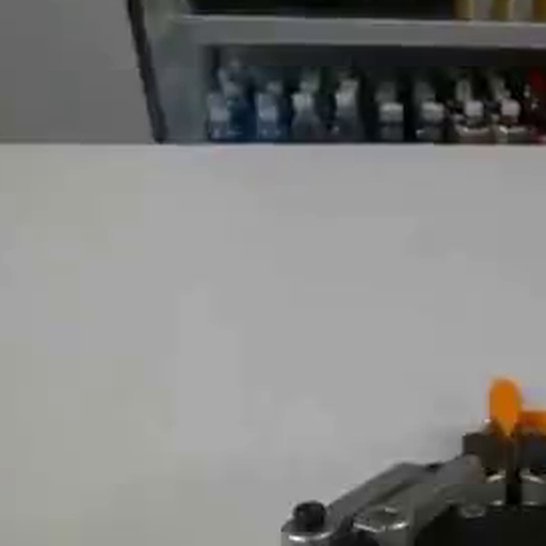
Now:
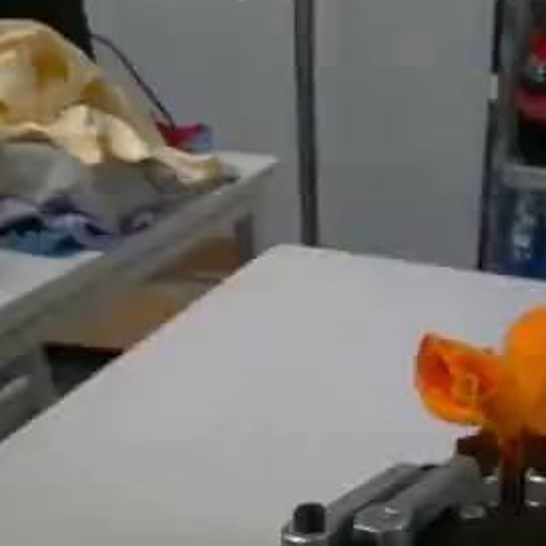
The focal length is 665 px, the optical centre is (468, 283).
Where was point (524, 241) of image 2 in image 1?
[223, 115]
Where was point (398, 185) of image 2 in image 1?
[79, 66]
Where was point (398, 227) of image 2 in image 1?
[94, 120]
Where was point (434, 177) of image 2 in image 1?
[124, 50]
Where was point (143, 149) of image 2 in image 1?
out of view
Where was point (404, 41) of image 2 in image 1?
out of view
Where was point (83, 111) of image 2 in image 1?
out of view
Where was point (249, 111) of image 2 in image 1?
out of view
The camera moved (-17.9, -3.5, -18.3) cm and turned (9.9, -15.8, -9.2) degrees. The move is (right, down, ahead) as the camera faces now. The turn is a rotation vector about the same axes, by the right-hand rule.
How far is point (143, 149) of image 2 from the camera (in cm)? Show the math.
Same point in image 1: out of view, so can't triangulate
Depth by eye: about 76.7 cm
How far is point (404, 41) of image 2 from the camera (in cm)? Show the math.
Same point in image 1: out of view, so can't triangulate
Depth by eye: about 188.1 cm
